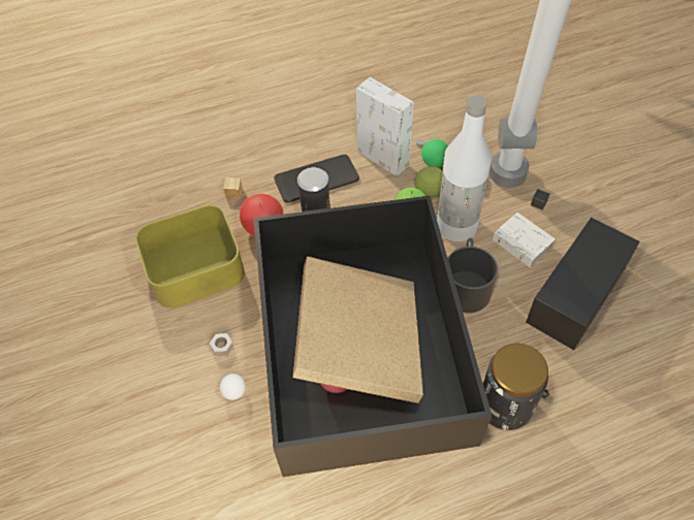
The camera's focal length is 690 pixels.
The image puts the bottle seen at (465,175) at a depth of 111.1 centimeters.
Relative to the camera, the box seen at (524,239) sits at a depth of 122.2 centimeters.
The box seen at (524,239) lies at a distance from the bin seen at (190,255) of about 60.2 centimeters.
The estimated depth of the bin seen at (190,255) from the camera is 125.2 centimeters.
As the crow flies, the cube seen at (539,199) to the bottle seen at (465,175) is 23.6 centimeters.
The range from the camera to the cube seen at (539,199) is 127.6 centimeters.
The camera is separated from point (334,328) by 104.2 centimeters.
